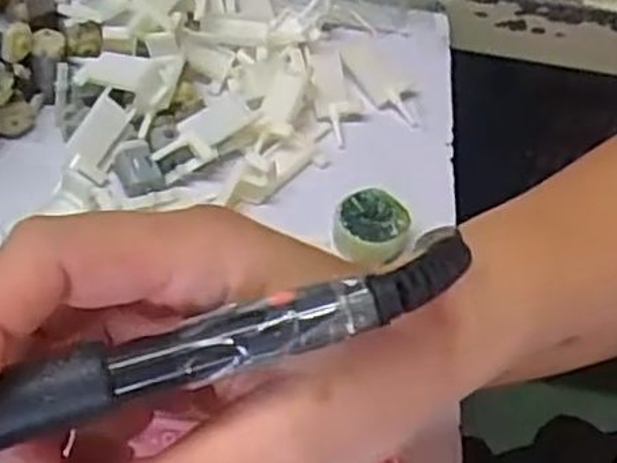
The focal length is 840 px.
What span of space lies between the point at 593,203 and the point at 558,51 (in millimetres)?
268

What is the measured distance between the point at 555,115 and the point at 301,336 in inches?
17.33

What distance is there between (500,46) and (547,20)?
3.1 cm

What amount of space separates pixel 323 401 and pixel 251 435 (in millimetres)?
19

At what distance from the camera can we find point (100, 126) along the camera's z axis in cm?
39.9

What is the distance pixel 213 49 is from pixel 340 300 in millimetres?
288

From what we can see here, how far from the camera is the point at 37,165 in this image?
395 millimetres

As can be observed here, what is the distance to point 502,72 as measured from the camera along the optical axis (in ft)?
1.84

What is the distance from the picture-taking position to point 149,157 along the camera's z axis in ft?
1.29

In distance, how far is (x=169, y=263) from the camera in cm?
18.3

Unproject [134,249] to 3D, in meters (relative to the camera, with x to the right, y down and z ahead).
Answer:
(-0.038, 0.004, 0.180)

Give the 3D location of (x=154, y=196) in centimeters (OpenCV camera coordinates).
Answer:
(-7.2, -1.6, 38.6)

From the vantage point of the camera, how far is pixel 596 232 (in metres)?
0.30

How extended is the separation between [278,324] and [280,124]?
0.24 m

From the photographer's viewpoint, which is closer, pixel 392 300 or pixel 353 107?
pixel 392 300

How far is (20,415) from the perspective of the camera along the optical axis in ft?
0.57

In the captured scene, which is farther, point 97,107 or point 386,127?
point 386,127

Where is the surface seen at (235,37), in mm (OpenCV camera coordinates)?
(-39, -103, 444)

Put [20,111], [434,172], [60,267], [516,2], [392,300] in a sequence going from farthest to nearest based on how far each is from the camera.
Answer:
[516,2]
[434,172]
[20,111]
[392,300]
[60,267]

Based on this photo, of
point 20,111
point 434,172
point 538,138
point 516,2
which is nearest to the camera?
point 20,111

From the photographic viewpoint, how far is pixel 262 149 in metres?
0.43

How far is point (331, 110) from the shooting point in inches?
17.48

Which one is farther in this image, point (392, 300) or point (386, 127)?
point (386, 127)
